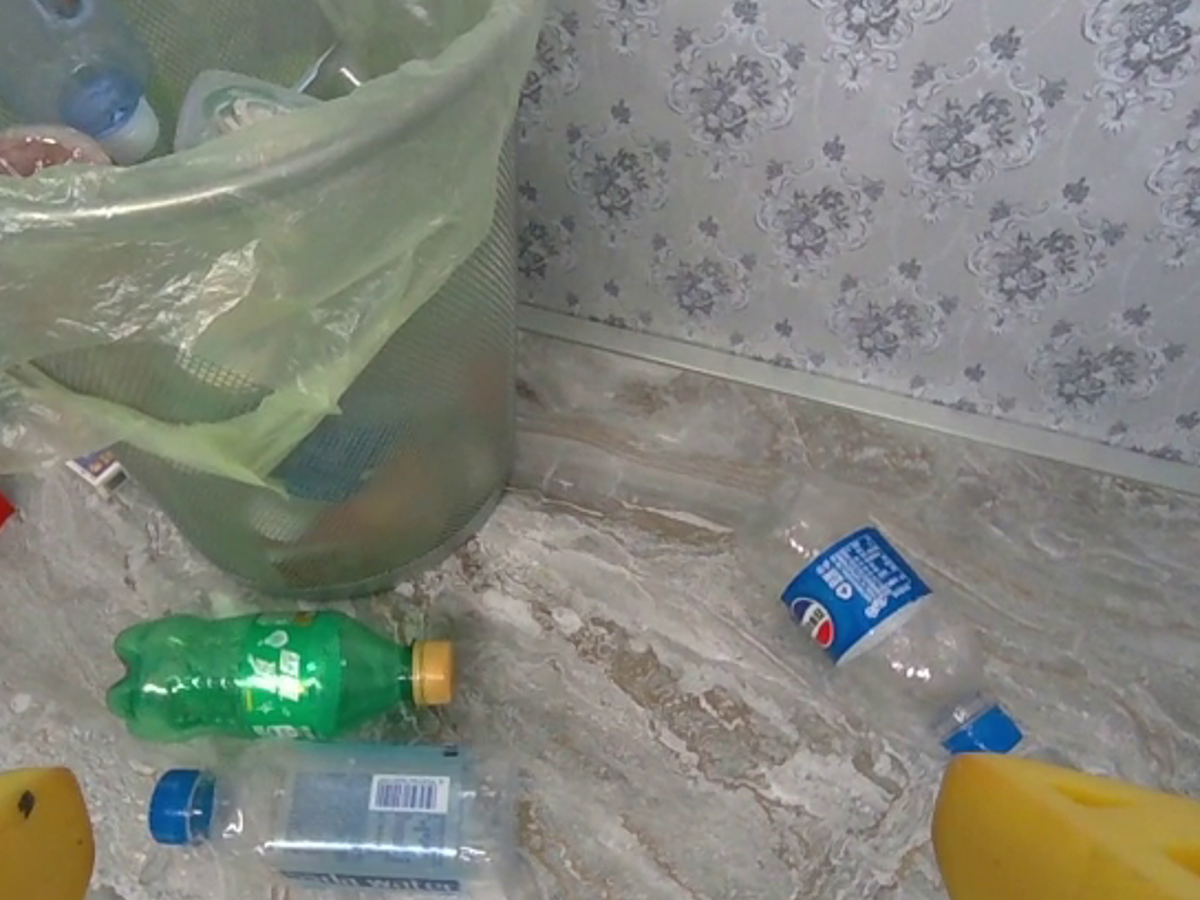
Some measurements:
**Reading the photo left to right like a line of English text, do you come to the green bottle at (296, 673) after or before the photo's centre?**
Before

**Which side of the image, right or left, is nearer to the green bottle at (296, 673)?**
Left

